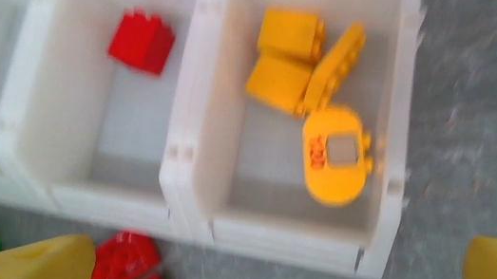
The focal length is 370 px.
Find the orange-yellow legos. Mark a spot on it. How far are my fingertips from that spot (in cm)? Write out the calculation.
Where the fingertips would meet: at (280, 254), depth ≈ 9.3 cm
Orange-yellow legos: at (299, 70), depth ≈ 25.2 cm
Ahead = object depth - fingertip depth = 25.2 - 9.3 = 15.9 cm
Right of the fingertips ≈ 1.3 cm
Down from the fingertips ≈ -6.5 cm
Straight-line distance = sqrt(ahead^2 + right^2 + down^2) = sqrt(15.9^2 + 1.3^2 + (-6.5)^2) = 17.2 cm
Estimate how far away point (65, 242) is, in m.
0.08
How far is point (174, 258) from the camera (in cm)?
27.7
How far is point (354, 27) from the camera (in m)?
0.25
